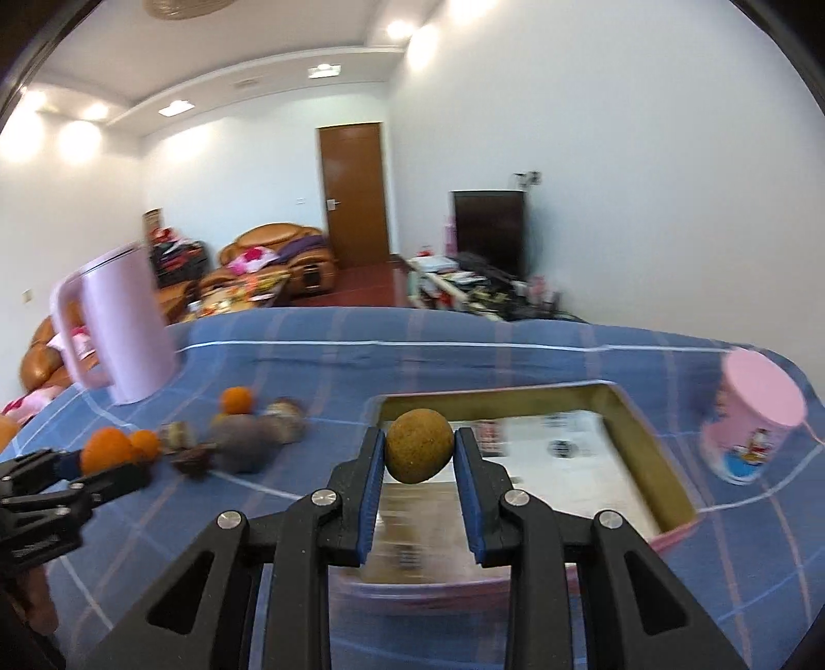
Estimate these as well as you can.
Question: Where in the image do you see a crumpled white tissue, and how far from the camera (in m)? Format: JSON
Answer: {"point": null, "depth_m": null}

Question: Locate a small brownish-green fruit and estimate the distance from the camera (m). Format: JSON
Answer: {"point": [419, 452], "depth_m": 0.108}

